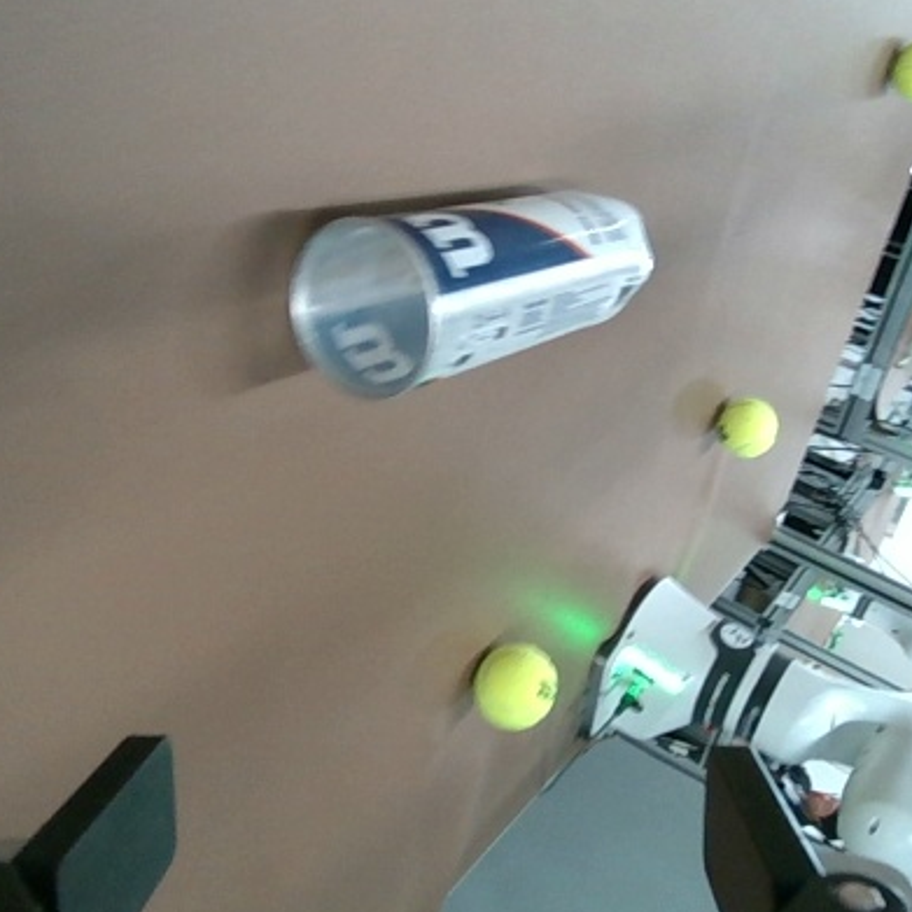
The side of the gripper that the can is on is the left.
